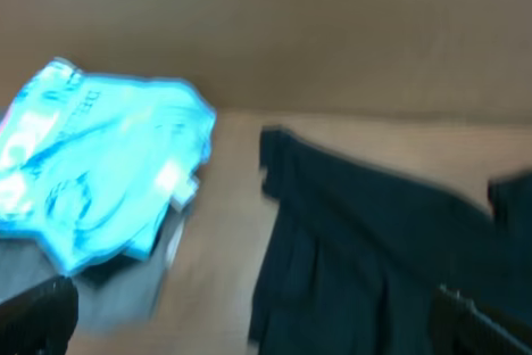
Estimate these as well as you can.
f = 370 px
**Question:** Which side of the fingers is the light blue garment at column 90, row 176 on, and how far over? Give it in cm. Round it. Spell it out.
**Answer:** Left: sixteen centimetres

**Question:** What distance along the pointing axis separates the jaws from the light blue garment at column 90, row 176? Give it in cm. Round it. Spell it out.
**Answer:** Twenty-five centimetres

